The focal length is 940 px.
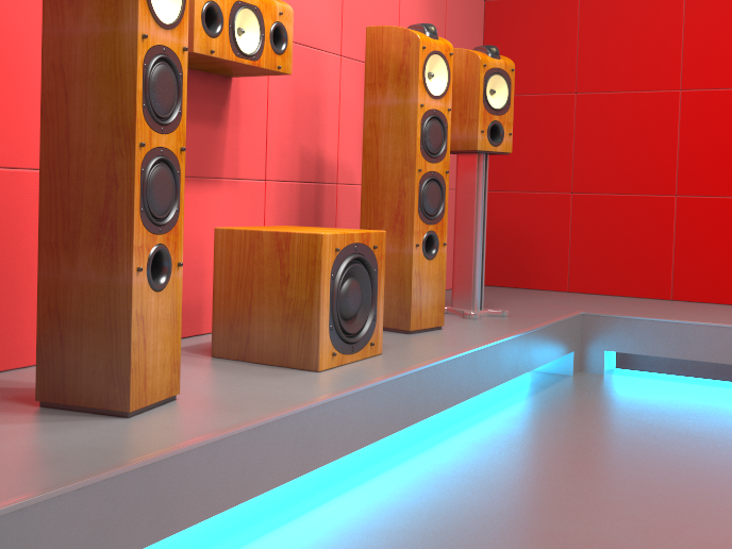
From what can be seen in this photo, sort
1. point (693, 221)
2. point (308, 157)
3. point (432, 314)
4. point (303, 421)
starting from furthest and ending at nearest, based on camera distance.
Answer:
point (693, 221), point (308, 157), point (432, 314), point (303, 421)

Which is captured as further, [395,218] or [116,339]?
[395,218]

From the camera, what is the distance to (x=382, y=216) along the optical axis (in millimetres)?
3216

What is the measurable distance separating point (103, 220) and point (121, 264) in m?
0.10

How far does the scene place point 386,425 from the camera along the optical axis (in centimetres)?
241

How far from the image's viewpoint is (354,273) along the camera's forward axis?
261 cm

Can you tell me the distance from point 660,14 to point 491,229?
1338 mm

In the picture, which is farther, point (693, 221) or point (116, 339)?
point (693, 221)

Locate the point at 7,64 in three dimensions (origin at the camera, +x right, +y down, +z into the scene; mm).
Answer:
(-869, -510, 2236)

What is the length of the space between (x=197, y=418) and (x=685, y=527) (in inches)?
43.4

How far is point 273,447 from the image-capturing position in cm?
195

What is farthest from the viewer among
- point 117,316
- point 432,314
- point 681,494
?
point 432,314

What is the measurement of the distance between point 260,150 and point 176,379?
1324mm

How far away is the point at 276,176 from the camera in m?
3.30

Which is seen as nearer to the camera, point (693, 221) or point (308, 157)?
point (308, 157)

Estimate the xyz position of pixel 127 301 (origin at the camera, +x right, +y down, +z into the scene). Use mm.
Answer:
(-477, 54, 1870)

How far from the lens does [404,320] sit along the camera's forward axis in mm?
3182

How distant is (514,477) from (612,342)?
1.61 meters

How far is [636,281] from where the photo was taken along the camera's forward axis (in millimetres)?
4654

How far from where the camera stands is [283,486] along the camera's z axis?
7.56 feet

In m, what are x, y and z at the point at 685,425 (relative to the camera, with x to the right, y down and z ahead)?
(1.03, 0.48, 3.12)

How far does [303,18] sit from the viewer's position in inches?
133

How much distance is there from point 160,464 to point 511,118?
2449 millimetres
